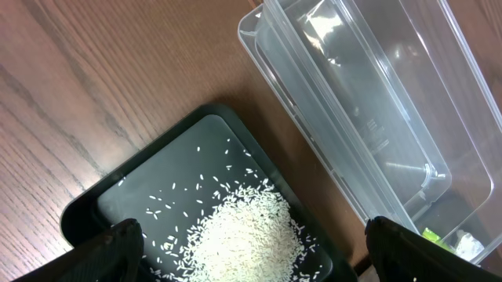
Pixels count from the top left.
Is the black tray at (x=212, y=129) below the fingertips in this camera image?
no
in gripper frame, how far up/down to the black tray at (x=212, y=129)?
down by 3.8 cm
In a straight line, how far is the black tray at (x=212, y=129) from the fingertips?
about 19.3 cm
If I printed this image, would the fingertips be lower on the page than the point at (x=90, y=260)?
no
